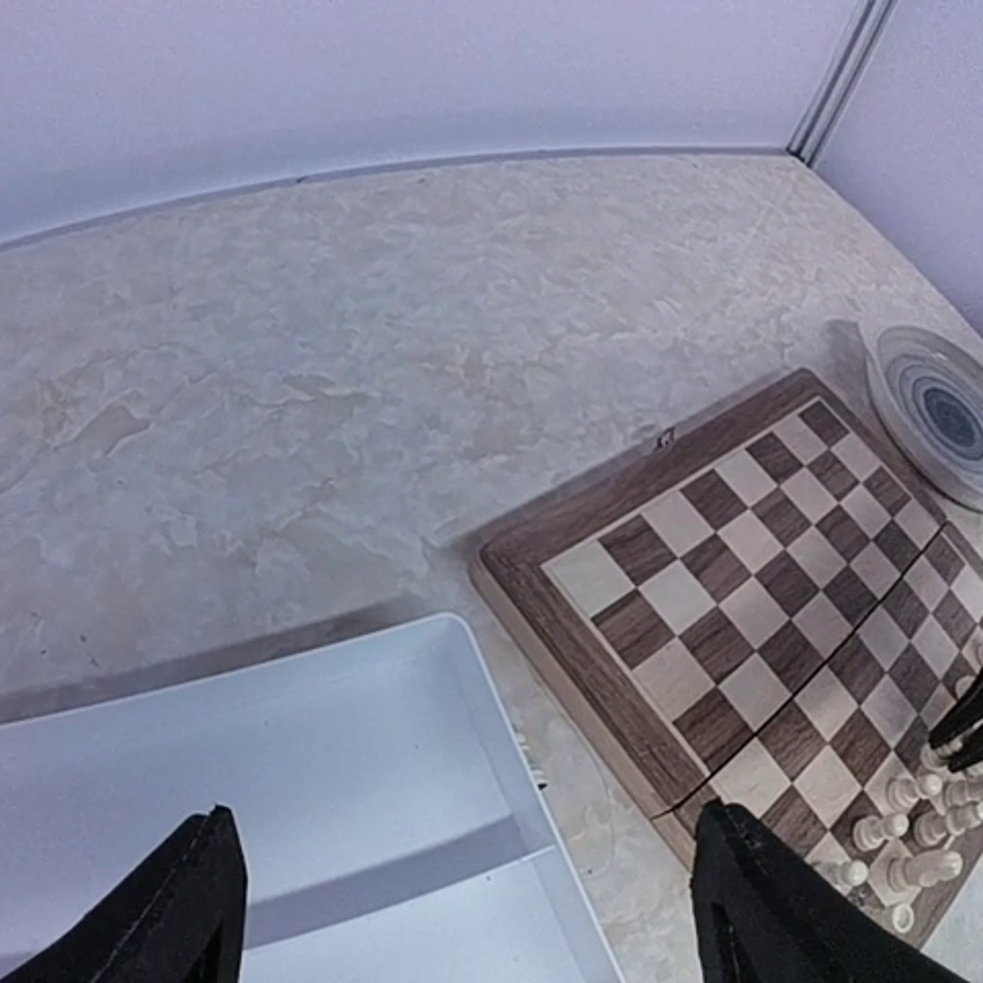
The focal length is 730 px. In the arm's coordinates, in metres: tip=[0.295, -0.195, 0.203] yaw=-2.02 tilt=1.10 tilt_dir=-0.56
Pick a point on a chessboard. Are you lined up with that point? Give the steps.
Chessboard: at (756, 613)
Going straight down, the gripper lands at: (368, 913)
Offset right in the picture ≈ 0.182 m
Offset up in the picture ≈ 0.131 m
Picture right, in the arm's axes = (cos(yaw), sin(yaw)) = (cos(-2.02), sin(-2.02)) = (-0.434, -0.901)
Picture up, in the arm's axes = (-sin(yaw), cos(yaw)) = (0.901, -0.434)
Move = offset right * picture right + offset up * picture up = 0.182 * (-0.434, -0.901) + 0.131 * (0.901, -0.434) = (0.039, -0.221) m
Target = tip + move = (0.295, -0.195) + (0.039, -0.221) = (0.334, -0.416) m
Length of the move = sqrt(0.039^2 + (-0.221)^2) = 0.224 m
Lined up (within 0.02 m)? 0.224 >= 0.02, so no
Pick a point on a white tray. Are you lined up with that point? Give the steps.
White tray: at (406, 859)
Going straight down, the gripper lands at: (368, 913)
Offset right in the picture ≈ 0.016 m
Offset up in the picture ≈ 0.023 m
Picture right, in the arm's axes = (cos(yaw), sin(yaw)) = (cos(-2.02), sin(-2.02)) = (-0.434, -0.901)
Picture up, in the arm's axes = (-sin(yaw), cos(yaw)) = (0.901, -0.434)
Move = offset right * picture right + offset up * picture up = 0.016 * (-0.434, -0.901) + 0.023 * (0.901, -0.434) = (0.014, -0.024) m
Target = tip + move = (0.295, -0.195) + (0.014, -0.024) = (0.309, -0.219) m
Length of the move = sqrt(0.014^2 + (-0.024)^2) = 0.028 m
Lined up (within 0.02 m)? 0.028 >= 0.02, so no
